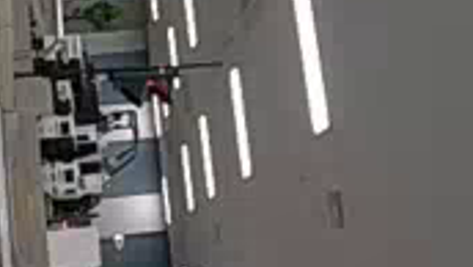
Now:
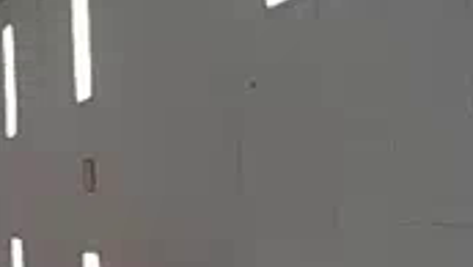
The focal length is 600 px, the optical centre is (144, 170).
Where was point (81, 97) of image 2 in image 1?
[318, 129]
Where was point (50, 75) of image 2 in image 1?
[282, 111]
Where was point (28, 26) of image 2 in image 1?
[254, 65]
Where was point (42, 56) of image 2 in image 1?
[272, 93]
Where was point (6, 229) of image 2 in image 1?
out of view
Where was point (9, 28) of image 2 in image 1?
[235, 71]
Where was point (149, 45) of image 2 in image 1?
[392, 63]
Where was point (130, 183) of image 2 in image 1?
[385, 215]
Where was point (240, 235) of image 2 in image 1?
out of view
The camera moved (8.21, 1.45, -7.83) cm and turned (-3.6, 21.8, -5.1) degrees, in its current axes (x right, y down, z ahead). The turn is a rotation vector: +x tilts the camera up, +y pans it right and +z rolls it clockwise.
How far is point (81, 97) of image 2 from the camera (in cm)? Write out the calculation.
Match in image 1: (318, 129)
Lens distortion: small
Without the rotation = (318, 129) rotated by (3.6, -21.8, 5.1) degrees = (90, 98)
Parallax in x = 90 - 81 = 9 px, too small to triangulate
Depth by eye ≈ 466.8 cm
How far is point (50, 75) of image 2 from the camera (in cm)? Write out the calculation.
Match in image 1: (282, 111)
Lens distortion: small
Without the rotation = (282, 111) rotated by (3.6, -21.8, 5.1) degrees = (57, 76)
Parallax in x = 57 - 50 = 7 px, too small to triangulate
Depth by eye ≈ 546.2 cm
